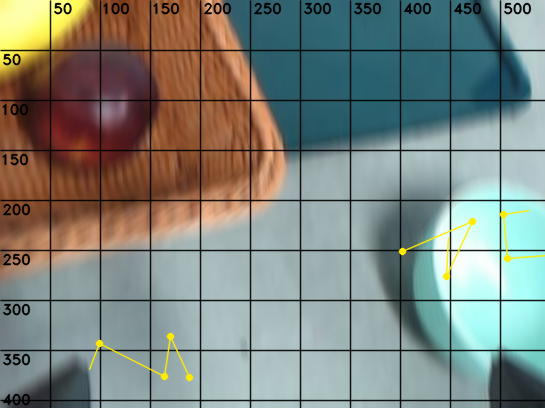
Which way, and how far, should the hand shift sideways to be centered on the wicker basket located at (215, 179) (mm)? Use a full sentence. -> The side offset from the fingertips to the wicker basket located at (215, 179) works out to 41 mm left.
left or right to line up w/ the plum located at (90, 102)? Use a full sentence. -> Measured against the claw, the plum located at (90, 102) lies left.
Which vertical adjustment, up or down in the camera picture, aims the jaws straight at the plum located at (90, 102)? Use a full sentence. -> In my own camera frame, to point at the plum located at (90, 102) I have to go up.
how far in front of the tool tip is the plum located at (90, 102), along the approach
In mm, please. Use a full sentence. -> The approach-axis offset between the TCP and the plum located at (90, 102) is 196 mm.
